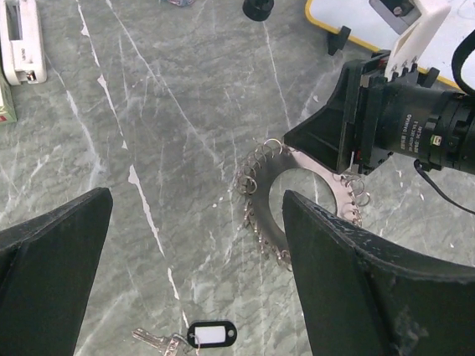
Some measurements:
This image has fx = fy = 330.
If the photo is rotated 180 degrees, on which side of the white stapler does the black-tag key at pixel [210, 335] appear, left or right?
left
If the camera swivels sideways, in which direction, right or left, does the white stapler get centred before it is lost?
left
